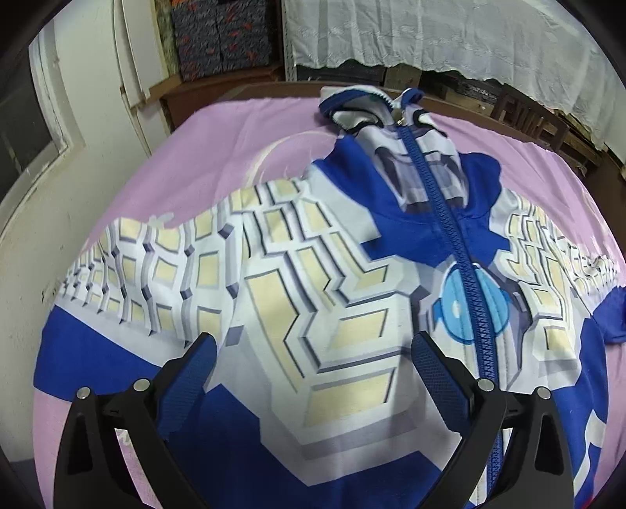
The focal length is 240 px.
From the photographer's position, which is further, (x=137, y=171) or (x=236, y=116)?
(x=236, y=116)

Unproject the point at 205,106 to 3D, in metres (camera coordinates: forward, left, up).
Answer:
(0.884, 0.527, 0.772)

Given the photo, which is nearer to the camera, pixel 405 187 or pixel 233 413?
pixel 233 413

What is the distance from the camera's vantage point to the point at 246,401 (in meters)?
0.100

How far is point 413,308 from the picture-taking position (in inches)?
4.74

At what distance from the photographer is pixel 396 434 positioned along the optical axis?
90 millimetres

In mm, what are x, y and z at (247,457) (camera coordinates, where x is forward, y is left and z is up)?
(84, 32, -91)

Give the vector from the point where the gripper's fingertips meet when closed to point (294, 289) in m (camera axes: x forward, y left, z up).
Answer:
(0.002, 0.011, 0.022)

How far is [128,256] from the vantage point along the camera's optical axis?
12.5 centimetres

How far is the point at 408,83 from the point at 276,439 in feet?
4.023

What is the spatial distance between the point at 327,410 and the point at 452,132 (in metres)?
0.386

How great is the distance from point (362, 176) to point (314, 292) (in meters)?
0.097

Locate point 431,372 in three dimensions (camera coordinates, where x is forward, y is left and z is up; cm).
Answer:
(8.7, -5.0, -4.5)

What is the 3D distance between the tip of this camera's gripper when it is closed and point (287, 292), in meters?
0.025

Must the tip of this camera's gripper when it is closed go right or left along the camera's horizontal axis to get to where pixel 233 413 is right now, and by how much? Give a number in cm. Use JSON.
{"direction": "left", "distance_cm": 3.9}

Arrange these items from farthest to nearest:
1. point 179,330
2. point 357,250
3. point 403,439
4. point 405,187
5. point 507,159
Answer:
point 507,159 → point 405,187 → point 357,250 → point 179,330 → point 403,439

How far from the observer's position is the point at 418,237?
0.494 ft

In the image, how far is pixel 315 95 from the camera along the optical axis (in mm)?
346

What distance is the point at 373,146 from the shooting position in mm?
184

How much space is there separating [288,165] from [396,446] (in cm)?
22.7

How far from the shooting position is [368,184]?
168 mm

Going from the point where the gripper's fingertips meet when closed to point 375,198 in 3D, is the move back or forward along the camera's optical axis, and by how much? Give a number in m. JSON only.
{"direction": "forward", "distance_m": 0.035}

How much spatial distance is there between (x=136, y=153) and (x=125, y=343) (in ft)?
3.828

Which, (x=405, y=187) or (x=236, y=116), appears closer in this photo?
(x=405, y=187)

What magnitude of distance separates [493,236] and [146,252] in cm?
25.0

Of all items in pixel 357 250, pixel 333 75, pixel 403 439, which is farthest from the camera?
pixel 333 75

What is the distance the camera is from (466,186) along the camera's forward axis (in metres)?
0.167
